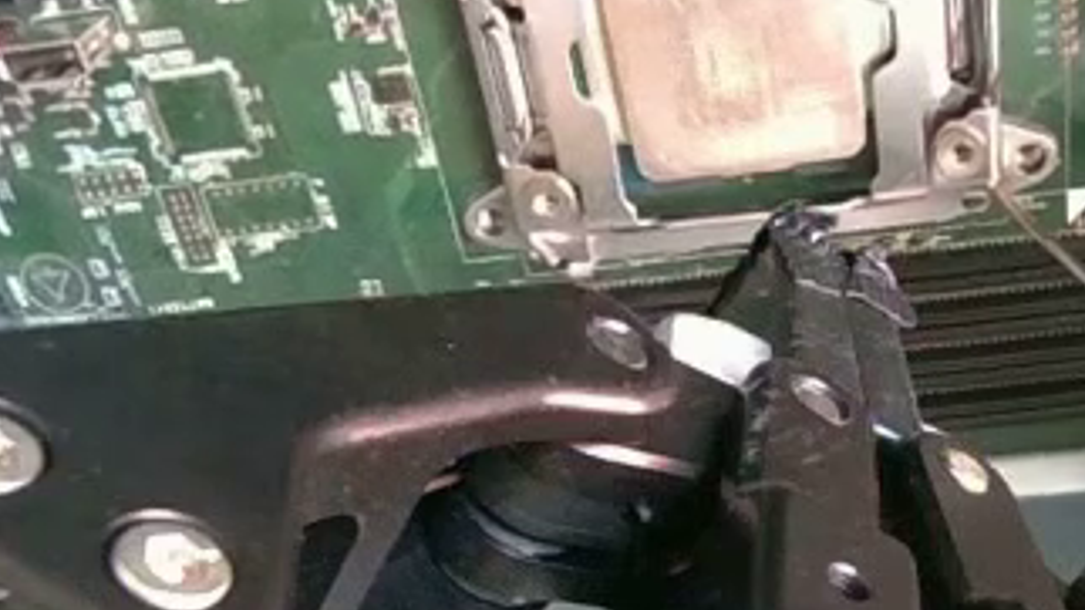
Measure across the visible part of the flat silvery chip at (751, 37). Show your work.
Actual size ≈ 4.4 cm
Opposite edges: (610, 63), (886, 13)
Apparent size = √((886 - 610)² + (63 - 13)²) = 280 px
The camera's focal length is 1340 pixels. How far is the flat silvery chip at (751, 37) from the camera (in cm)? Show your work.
Depth = focal length · actual size / apparent size = 1340 · 4.4 / 280 = 21.1 cm
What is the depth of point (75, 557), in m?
0.067
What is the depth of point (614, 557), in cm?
11.1
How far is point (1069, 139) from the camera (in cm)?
22.5
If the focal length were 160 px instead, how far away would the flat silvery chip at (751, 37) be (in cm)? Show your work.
Depth = focal length · actual size / apparent size = 160 · 4.4 / 280 = 2.5 cm
